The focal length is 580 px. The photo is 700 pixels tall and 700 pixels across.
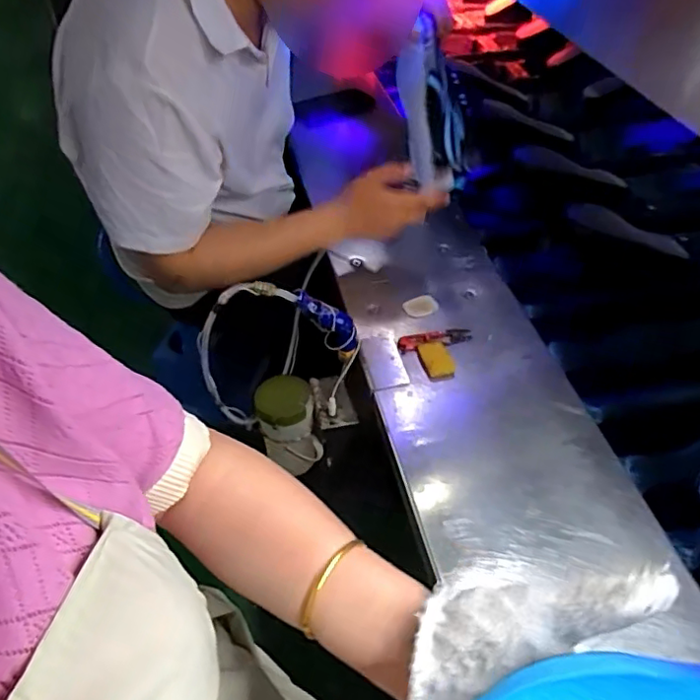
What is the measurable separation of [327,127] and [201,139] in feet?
1.730

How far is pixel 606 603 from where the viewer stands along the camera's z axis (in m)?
0.262

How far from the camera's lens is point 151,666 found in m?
0.236

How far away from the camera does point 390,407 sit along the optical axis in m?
0.692

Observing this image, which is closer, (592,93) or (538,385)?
(538,385)

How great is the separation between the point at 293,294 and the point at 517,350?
1.011 feet

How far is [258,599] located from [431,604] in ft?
0.364

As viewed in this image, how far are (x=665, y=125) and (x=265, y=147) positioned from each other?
86.7 cm

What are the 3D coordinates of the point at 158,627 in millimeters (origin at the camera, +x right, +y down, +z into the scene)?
(-82, 119, 248)

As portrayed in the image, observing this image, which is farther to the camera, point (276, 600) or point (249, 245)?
point (249, 245)

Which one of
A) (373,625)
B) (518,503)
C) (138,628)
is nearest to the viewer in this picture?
(138,628)

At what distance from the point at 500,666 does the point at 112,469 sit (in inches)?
8.17

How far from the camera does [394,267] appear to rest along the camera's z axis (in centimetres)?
86.3

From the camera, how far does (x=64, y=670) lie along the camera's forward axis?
21.1cm

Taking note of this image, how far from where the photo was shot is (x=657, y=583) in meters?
0.260

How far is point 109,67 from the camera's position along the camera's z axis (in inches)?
24.32

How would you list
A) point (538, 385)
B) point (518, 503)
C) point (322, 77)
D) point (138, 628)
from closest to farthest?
point (138, 628) → point (518, 503) → point (538, 385) → point (322, 77)

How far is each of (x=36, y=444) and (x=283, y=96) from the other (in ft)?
2.541

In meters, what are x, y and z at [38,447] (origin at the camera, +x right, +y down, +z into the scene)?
(-0.129, 0.040, 0.241)

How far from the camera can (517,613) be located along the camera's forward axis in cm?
28.4

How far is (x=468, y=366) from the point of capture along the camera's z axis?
73.8 centimetres

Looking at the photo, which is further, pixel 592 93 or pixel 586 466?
pixel 592 93

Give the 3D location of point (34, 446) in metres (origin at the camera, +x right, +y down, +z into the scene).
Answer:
(-0.131, 0.040, 0.240)
